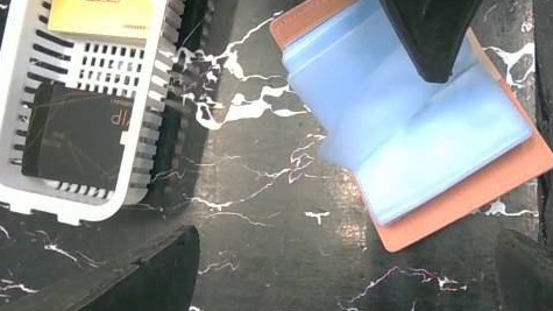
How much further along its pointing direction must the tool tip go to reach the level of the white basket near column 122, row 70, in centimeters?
Approximately 19.4 centimeters
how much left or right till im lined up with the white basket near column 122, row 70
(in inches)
6.1 inches left
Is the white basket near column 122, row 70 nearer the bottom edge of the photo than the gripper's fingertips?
No
